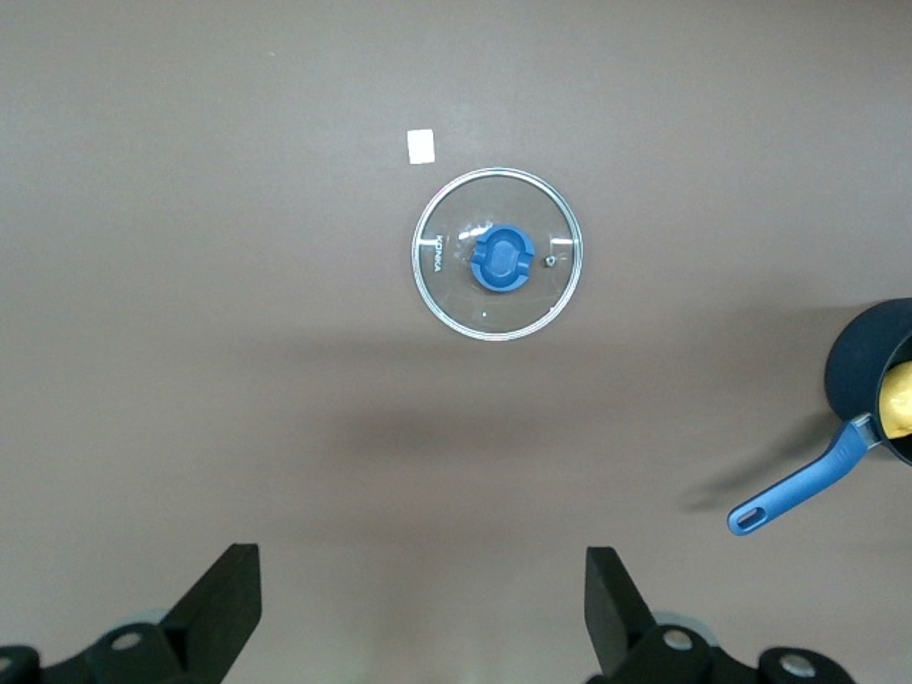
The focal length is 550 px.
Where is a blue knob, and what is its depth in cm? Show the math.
Location: (505, 250)
Opposite edges: (493, 289), (512, 225)
Size in the image = sqrt((512 - 493)^2 + (289 - 225)^2) = 67 px
True size: about 6.2 cm
Depth = focal length * true size / size in the image = 550 * 6.2 / 67 = 50.9 cm
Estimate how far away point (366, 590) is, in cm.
63.7
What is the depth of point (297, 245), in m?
0.554
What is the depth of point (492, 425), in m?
0.599
